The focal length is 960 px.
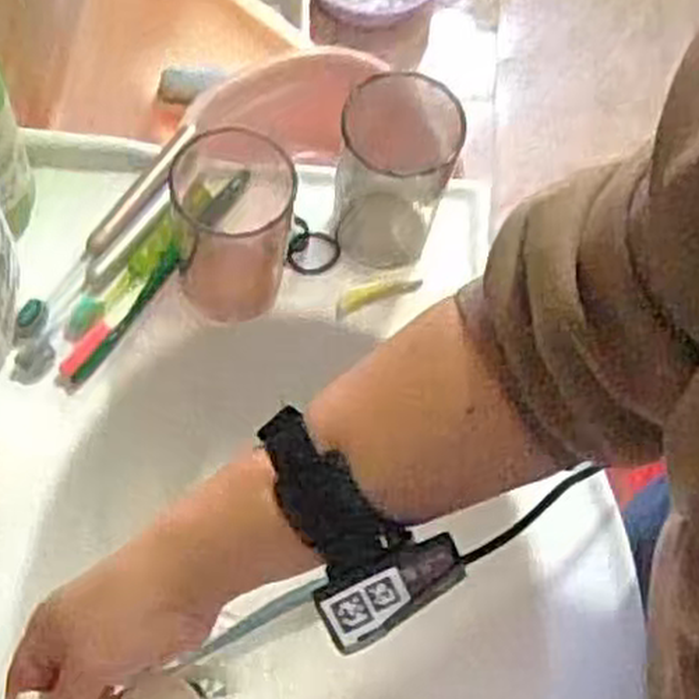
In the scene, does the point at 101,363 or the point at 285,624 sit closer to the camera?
the point at 101,363

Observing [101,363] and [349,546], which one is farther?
[101,363]

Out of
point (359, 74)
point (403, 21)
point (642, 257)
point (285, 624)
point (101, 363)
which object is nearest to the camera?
point (642, 257)

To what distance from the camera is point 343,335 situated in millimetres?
601

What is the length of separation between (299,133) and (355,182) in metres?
0.296

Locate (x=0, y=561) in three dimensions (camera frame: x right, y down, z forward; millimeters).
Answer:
(-211, 127, 555)

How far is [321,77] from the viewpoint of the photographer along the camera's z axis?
85.2 cm

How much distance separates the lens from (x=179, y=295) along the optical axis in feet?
1.891

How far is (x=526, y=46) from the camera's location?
5.838ft

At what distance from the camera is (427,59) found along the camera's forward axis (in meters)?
1.728

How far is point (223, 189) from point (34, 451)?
200 mm

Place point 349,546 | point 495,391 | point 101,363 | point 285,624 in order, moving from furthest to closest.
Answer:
1. point 285,624
2. point 101,363
3. point 349,546
4. point 495,391

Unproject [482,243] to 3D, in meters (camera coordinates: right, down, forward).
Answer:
(0.080, -0.063, 0.618)

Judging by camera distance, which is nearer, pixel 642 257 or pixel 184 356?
pixel 642 257

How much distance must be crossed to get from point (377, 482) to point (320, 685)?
0.808 ft

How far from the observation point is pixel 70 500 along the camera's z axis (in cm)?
58.2

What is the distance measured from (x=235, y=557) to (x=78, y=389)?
18.5cm

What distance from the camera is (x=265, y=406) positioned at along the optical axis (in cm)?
61.7

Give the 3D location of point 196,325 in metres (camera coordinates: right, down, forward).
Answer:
(-0.091, -0.014, 0.568)

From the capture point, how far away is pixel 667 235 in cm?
30.8

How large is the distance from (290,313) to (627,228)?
276 mm

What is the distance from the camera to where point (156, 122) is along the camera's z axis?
34.68 inches

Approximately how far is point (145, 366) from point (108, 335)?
2.8cm
